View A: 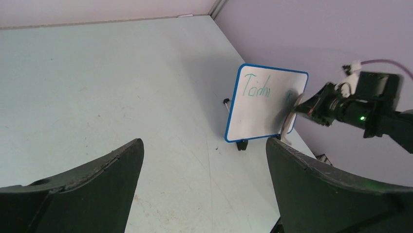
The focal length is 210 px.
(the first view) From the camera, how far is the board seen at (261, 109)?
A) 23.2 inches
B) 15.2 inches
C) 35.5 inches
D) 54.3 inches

A) 23.2 inches

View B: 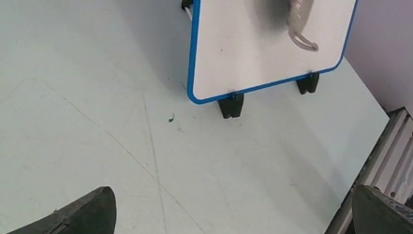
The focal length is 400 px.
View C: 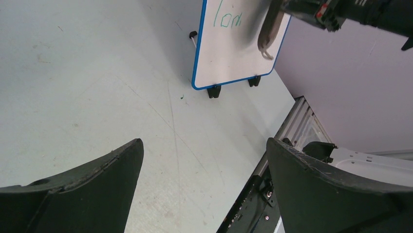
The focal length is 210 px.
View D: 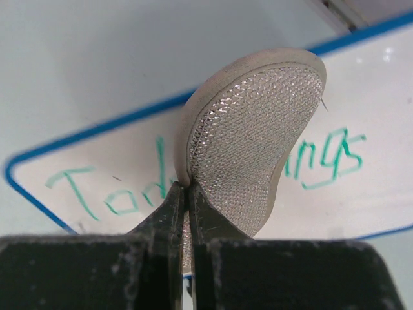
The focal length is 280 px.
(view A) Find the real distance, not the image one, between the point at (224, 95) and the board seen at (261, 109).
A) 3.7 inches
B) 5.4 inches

B) 5.4 inches

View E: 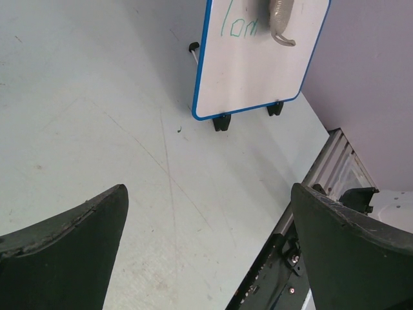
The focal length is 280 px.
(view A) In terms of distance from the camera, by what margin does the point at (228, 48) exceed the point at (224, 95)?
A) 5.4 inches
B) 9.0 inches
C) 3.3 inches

A) 5.4 inches

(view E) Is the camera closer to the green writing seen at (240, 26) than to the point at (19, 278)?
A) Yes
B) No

B) No

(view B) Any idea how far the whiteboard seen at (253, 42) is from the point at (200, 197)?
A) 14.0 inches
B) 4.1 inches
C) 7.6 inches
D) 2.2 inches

C) 7.6 inches

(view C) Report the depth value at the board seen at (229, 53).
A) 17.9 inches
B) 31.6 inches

A) 17.9 inches

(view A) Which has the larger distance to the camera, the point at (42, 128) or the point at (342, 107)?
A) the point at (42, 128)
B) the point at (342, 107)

B) the point at (342, 107)

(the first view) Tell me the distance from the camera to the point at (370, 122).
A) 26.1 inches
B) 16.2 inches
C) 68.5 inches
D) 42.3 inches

B) 16.2 inches

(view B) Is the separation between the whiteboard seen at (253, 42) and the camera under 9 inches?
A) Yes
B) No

B) No

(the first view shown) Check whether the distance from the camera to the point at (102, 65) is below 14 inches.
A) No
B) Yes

A) No

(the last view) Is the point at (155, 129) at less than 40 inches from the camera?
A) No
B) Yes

B) Yes

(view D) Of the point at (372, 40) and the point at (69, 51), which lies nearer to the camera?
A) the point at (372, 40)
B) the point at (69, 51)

A) the point at (372, 40)

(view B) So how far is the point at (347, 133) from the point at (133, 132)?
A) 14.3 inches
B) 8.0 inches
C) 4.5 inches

A) 14.3 inches

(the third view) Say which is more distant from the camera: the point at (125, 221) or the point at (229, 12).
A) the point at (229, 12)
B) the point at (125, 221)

A) the point at (229, 12)

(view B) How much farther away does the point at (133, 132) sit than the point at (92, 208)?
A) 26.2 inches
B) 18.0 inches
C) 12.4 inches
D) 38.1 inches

C) 12.4 inches

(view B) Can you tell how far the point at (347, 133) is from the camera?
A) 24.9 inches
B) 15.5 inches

A) 24.9 inches

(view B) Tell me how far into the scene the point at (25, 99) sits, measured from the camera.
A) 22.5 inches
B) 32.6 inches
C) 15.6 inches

C) 15.6 inches

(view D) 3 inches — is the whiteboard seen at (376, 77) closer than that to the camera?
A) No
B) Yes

A) No

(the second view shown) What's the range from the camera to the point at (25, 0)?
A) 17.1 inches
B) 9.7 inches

A) 17.1 inches

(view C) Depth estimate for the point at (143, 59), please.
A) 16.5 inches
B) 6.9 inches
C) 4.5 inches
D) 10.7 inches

A) 16.5 inches

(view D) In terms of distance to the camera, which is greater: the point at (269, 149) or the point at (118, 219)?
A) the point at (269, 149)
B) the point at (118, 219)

B) the point at (118, 219)

